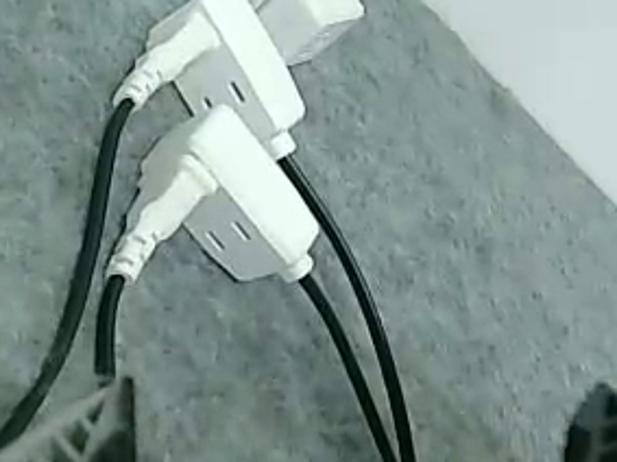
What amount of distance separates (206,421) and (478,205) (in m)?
0.248

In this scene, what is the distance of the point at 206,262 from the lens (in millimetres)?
294

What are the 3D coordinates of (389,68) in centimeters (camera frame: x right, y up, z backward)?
(3.7, 7.5, -46.1)

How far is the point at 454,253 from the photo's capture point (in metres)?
0.436

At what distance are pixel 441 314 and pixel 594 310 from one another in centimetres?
17.7

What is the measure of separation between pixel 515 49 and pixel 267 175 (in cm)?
31.8

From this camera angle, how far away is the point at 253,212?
27.7cm

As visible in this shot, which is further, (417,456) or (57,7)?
(417,456)

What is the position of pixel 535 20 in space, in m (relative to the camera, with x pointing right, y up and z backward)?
(0.123, 0.114, -0.547)

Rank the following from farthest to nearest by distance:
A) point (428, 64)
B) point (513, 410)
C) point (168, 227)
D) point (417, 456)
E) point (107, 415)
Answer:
point (428, 64) > point (513, 410) > point (417, 456) > point (168, 227) > point (107, 415)

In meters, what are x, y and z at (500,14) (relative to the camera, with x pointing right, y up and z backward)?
(0.103, 0.117, -0.542)

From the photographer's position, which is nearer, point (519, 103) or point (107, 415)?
point (107, 415)

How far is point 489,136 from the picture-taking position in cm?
52.6

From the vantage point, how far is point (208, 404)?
26.9 centimetres

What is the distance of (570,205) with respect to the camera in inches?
22.99

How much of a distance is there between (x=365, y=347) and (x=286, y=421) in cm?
6.2

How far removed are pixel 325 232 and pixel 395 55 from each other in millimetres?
170

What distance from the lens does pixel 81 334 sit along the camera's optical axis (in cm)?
24.3

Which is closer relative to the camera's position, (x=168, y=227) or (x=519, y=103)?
(x=168, y=227)

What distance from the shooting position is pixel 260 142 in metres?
0.314

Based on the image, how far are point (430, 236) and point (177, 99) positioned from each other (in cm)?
15.1

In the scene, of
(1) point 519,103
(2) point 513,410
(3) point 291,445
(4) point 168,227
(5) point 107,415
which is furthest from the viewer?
(1) point 519,103

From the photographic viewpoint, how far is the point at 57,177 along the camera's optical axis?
257mm
